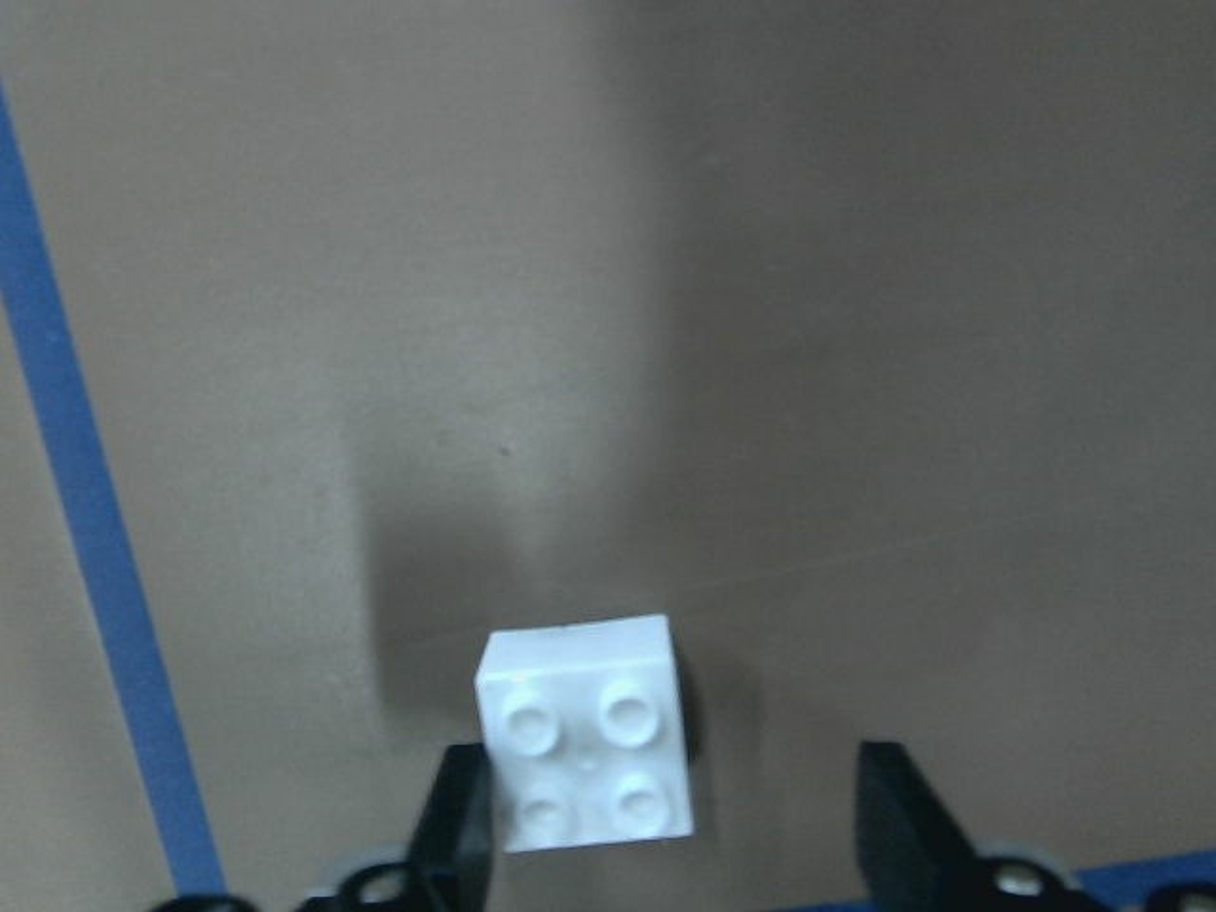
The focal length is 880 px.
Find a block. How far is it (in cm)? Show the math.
Location: (580, 698)
Edges: (571, 625), (594, 843)
Span in pixels = sqrt((594 - 571)^2 + (843 - 625)^2) = 219 px
True span: about 3.6 cm
Distance = focal length * true span / span in pixels = 880 * 3.6 / 219 = 14.5 cm
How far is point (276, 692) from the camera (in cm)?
16.6
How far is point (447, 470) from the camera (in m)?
0.158
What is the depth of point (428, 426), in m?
0.156
